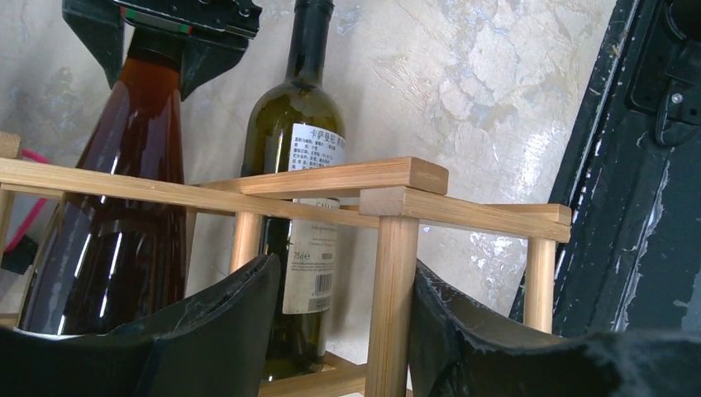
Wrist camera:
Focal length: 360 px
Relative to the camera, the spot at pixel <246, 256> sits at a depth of 180 mm.
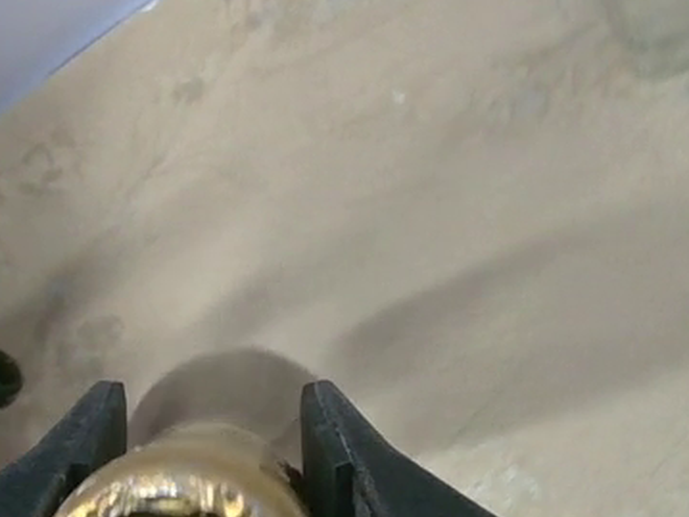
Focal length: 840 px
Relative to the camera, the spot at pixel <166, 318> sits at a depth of 500 mm.
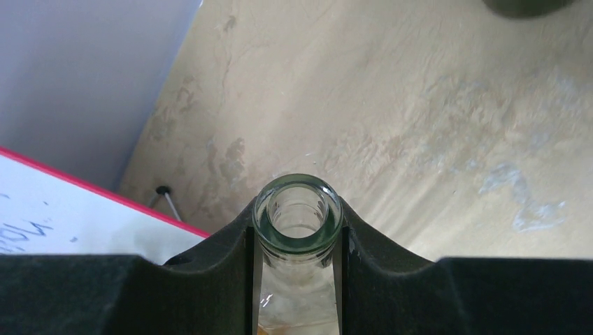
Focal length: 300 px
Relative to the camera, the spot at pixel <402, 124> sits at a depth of 281 mm.
